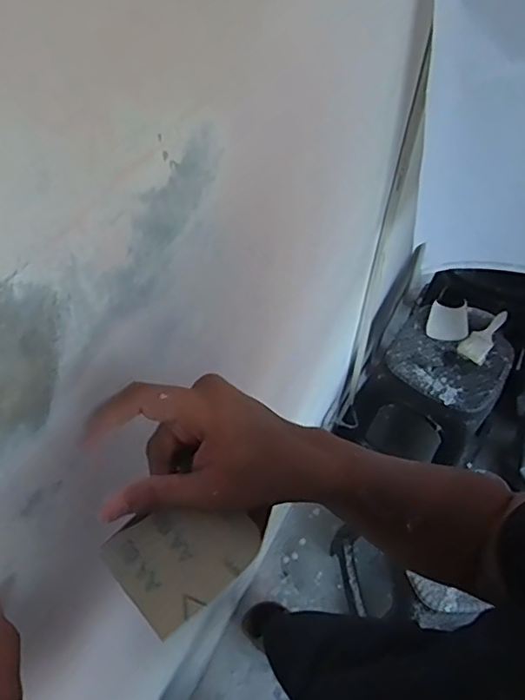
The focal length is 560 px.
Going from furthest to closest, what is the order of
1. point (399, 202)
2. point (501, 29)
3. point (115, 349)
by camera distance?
1. point (399, 202)
2. point (501, 29)
3. point (115, 349)

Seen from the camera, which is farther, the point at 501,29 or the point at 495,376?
the point at 495,376

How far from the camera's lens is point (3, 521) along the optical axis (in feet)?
1.093

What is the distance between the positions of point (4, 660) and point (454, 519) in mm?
307

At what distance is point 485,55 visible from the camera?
71.7 centimetres

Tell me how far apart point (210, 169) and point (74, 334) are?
14.8 centimetres

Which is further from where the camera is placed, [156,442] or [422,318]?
[422,318]

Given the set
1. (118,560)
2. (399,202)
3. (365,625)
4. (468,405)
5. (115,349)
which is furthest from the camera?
(468,405)

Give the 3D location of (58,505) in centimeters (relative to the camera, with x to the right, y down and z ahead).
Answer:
(-13.9, 10.6, 38.1)

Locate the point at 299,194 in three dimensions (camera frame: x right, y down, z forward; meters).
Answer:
(0.052, -0.218, 0.785)

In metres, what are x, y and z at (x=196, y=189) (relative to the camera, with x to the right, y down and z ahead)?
(-0.045, -0.108, 0.377)

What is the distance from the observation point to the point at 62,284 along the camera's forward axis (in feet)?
0.959

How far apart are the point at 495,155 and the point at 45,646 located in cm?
108.6

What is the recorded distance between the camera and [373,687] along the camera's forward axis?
0.725 meters

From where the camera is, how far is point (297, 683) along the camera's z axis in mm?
901

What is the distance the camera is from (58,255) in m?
0.281

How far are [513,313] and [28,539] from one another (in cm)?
152.0

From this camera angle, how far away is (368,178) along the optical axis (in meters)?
0.830

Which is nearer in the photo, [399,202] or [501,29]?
[501,29]

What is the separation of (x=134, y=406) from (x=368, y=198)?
2.227 ft

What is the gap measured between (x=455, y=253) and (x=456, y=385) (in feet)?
1.414

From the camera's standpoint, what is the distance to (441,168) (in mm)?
904

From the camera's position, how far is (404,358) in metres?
1.379
